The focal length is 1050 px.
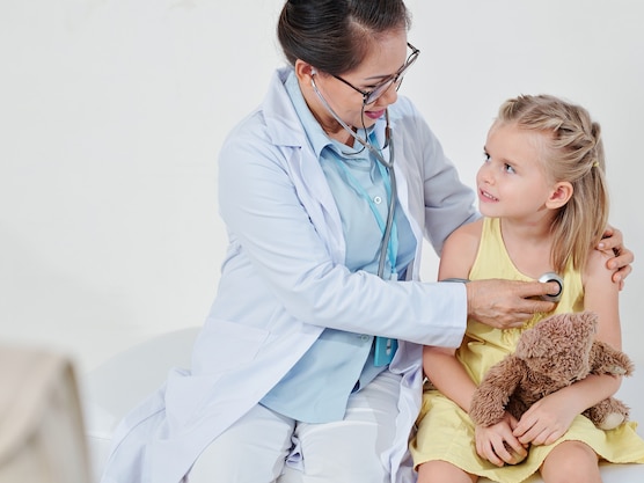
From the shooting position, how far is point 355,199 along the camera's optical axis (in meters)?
2.00

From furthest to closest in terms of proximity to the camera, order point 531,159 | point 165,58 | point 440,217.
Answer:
point 165,58
point 440,217
point 531,159

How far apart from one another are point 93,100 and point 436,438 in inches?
95.0

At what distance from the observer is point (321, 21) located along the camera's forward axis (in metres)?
1.88

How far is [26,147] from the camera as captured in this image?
3.90m

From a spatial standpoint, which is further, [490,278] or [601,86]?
[601,86]

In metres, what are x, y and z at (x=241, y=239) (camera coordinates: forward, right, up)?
(1.96, -0.15, 0.00)

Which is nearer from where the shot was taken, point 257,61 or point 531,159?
point 531,159

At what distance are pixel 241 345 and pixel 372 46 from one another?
604 millimetres

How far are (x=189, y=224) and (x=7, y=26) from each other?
1.29m

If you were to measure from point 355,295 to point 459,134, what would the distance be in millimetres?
1687

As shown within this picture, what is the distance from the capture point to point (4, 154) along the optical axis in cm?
390

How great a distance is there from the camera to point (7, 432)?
0.60 metres

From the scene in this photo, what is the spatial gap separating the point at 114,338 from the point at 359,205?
1410 mm

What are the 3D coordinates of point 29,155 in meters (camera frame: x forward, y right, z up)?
(3.87, -1.07, 0.31)

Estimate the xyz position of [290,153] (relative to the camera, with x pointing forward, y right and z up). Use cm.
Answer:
(194, -6, 16)

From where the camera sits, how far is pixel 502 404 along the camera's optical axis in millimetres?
1840

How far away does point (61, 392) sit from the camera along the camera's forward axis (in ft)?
2.09

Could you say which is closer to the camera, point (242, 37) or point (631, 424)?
point (631, 424)

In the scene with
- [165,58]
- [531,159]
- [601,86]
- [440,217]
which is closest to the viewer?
[531,159]

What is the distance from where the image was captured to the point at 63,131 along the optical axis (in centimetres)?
389

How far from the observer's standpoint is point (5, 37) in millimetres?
4167

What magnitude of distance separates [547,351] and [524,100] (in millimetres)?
477
